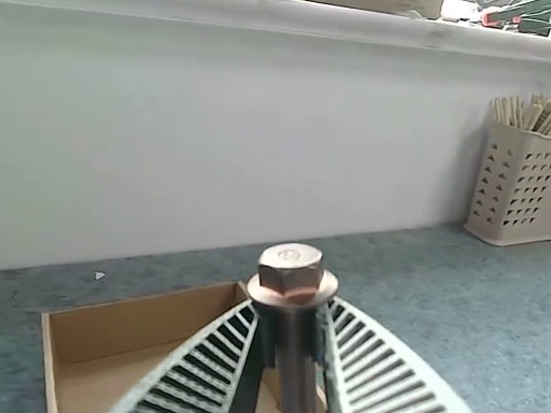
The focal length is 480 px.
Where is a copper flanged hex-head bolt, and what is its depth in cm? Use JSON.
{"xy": [292, 285], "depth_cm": 12.3}
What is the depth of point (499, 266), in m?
0.624
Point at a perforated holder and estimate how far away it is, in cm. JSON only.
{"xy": [531, 173], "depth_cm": 64.8}
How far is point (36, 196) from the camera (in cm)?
45.7
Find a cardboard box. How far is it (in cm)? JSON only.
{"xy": [102, 345], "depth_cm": 37.5}
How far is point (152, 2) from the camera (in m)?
0.401
